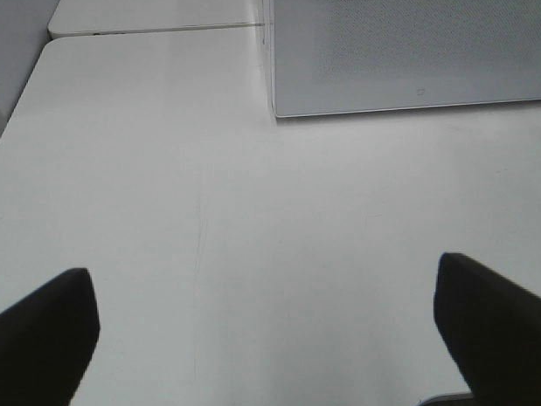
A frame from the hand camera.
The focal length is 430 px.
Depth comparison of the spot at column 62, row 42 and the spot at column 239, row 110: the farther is the spot at column 62, row 42.
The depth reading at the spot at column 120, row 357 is 36.6 cm.
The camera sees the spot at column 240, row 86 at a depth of 59.1 cm.
